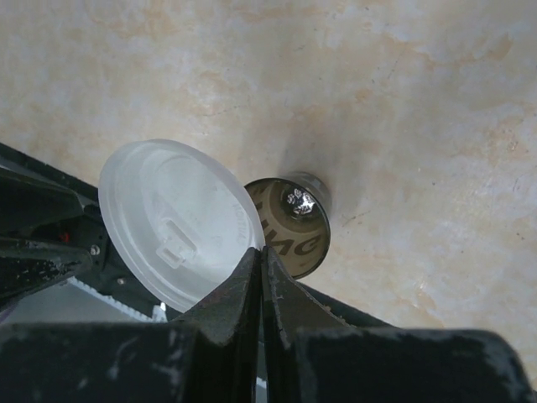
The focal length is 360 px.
How far apart are the fingertips and the white sip lid at pixel (178,210)? No need to be exact. Answer: 5 centimeters
